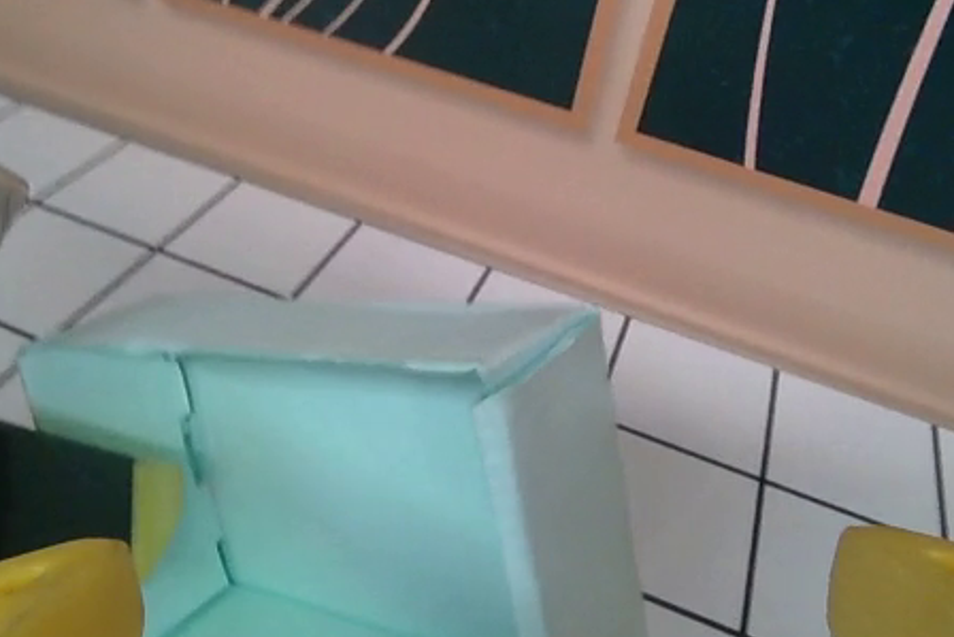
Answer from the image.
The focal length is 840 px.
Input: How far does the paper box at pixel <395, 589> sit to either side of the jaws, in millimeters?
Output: left 22 millimeters
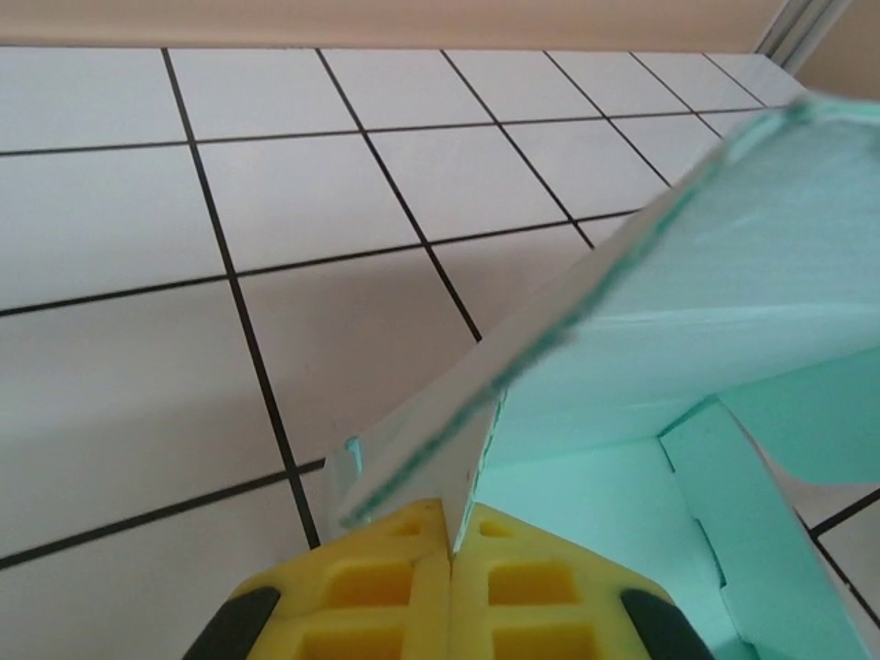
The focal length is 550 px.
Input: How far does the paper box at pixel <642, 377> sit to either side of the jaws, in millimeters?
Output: right 54 millimeters
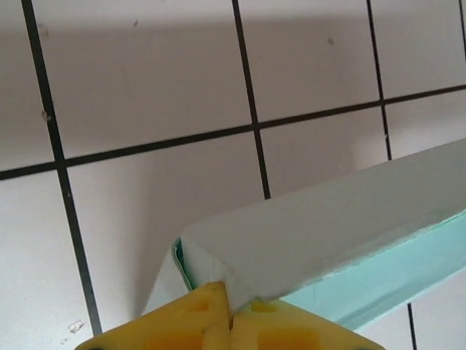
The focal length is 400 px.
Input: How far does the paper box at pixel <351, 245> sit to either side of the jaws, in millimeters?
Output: right 30 millimeters
